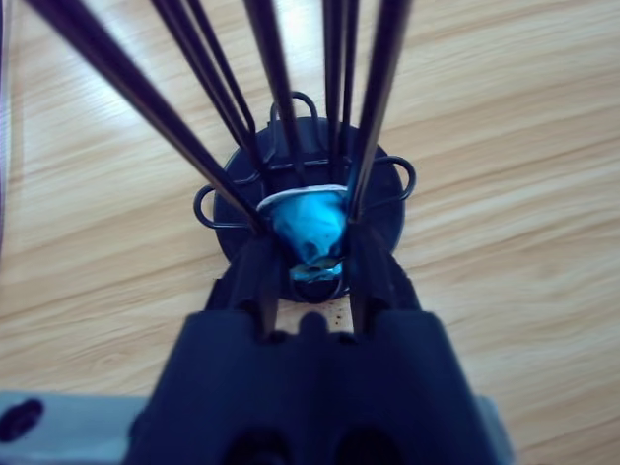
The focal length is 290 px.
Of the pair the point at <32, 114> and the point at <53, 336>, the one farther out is the point at <32, 114>.
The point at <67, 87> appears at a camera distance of 21.2 centimeters.
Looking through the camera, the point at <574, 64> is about 18.1 centimeters away.
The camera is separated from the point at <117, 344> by 17.0 centimeters.
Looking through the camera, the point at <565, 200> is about 16.4 centimeters away.
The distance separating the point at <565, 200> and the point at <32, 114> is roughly 35.5 centimeters.
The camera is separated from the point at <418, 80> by 18.9 centimeters.
